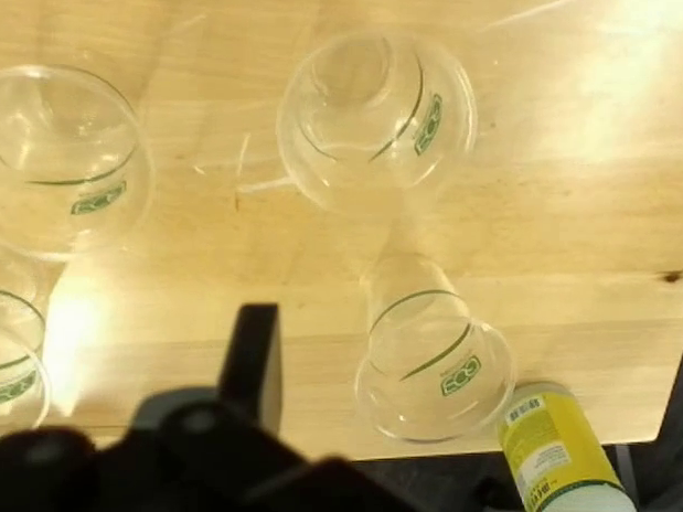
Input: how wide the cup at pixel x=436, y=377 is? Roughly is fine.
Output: roughly 11 cm
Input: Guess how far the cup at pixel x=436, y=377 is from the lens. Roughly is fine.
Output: roughly 60 cm
